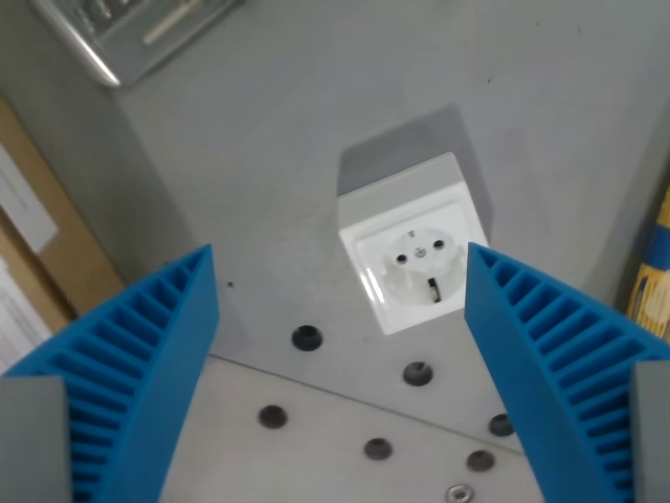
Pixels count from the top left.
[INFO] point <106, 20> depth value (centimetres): 28.0
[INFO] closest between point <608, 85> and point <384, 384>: point <608, 85>
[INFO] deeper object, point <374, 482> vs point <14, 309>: point <374, 482>
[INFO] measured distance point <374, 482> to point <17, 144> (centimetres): 29.1
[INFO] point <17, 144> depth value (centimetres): 30.5
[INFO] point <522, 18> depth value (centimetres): 29.4
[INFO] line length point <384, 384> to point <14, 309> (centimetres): 20.6
